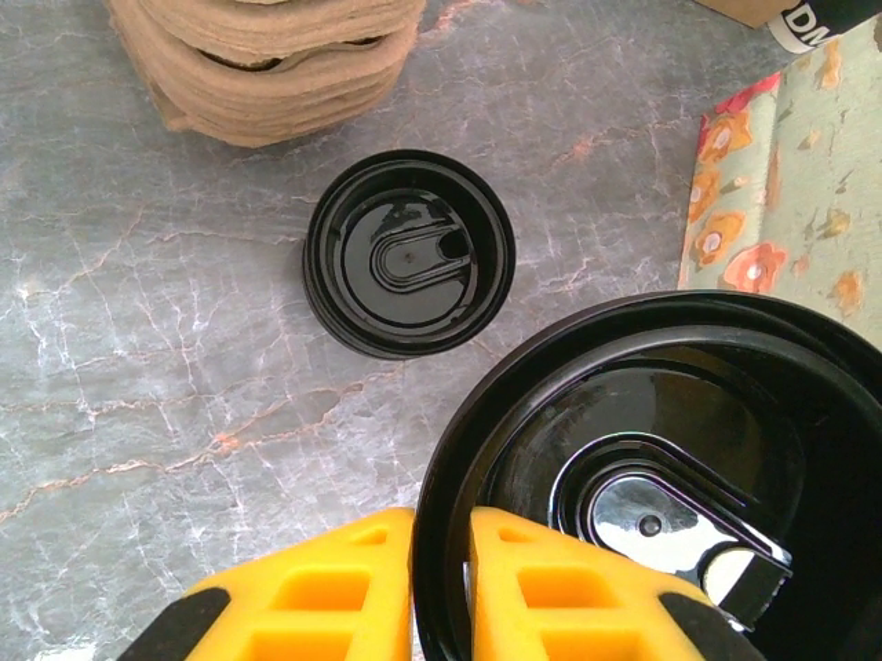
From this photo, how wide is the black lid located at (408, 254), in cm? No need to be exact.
Looks like 9 cm.

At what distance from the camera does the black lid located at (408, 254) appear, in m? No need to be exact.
Depth: 0.25 m.

